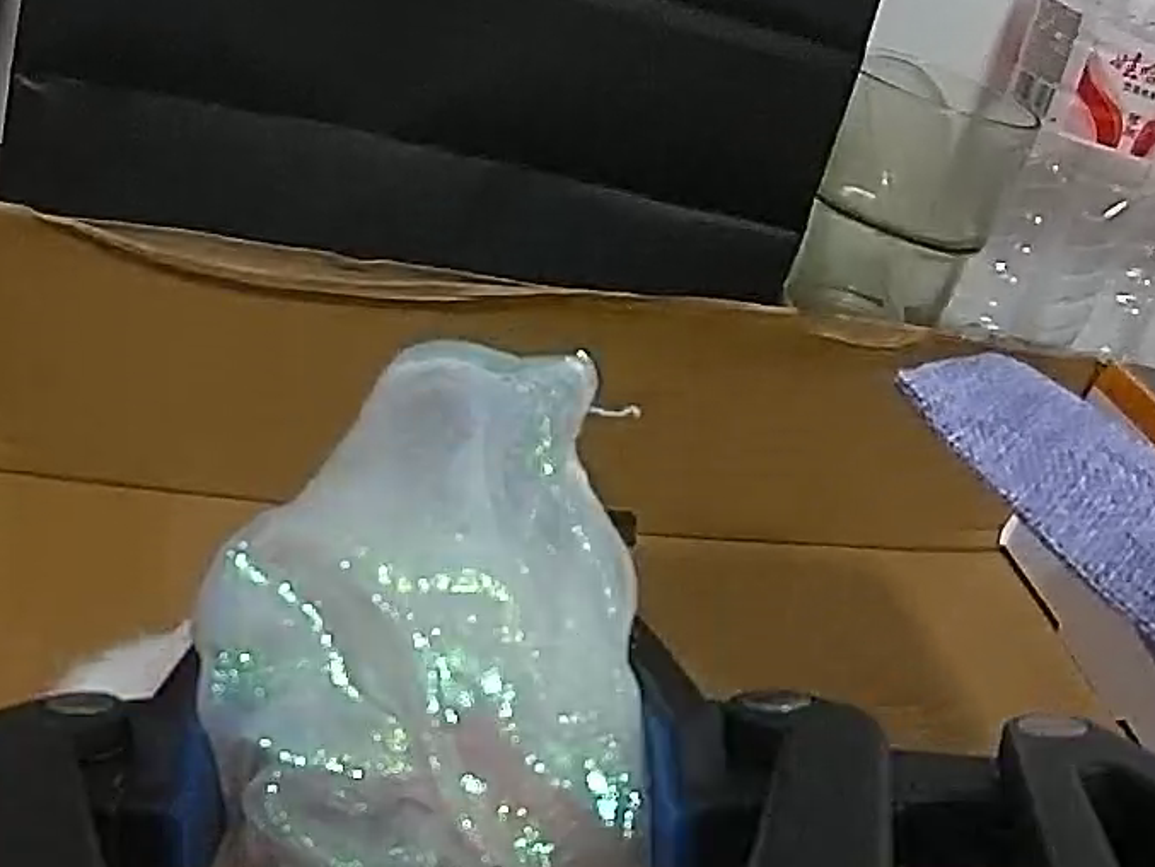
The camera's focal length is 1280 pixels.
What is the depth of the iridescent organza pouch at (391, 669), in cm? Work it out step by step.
Real span ≈ 4.1 cm
Opposite edges: (202, 669), (632, 669)
Span in the image = 632 − 202 = 430 px
Distance from the camera = focal length × real span / span in the image = 1280 × 4.1 / 430 = 12.2 cm
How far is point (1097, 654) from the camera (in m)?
0.314
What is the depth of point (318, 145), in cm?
38.4
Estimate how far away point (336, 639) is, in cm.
11.6
